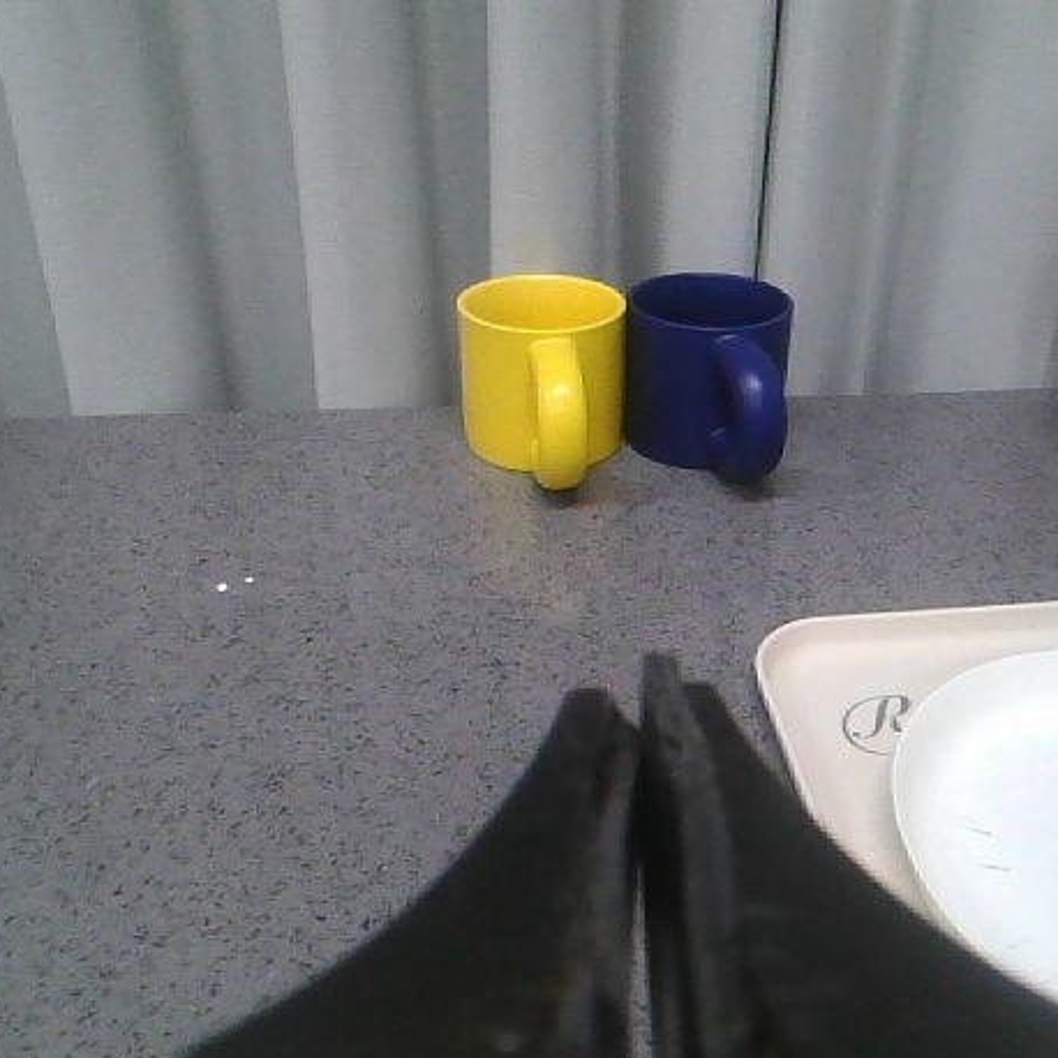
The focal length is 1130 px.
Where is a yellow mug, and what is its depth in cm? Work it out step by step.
Position in the image: (537, 333)
Opposite edges: (463, 382), (622, 382)
Span in pixels = 622 − 463 = 159 px
Actual span ≈ 8.4 cm
Distance = focal length × actual span / span in pixels = 1130 × 8.4 / 159 = 59.7 cm
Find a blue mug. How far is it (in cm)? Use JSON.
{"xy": [708, 333], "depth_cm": 56.7}
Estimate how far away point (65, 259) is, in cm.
60.4
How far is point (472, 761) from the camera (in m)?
0.41
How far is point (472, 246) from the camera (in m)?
0.65
